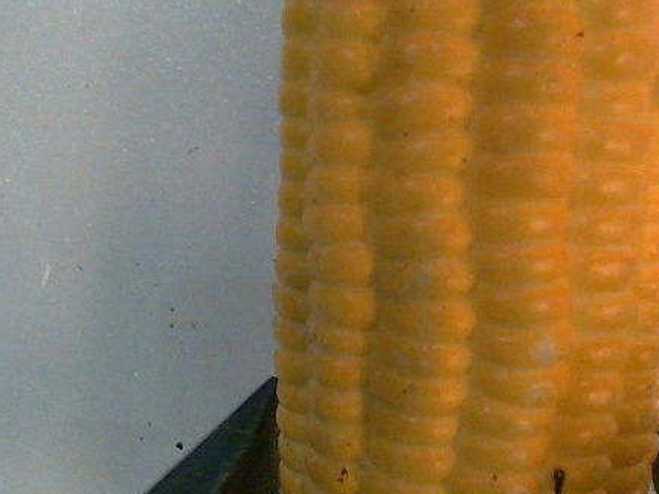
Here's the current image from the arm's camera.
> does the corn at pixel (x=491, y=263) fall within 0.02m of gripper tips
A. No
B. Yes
A.
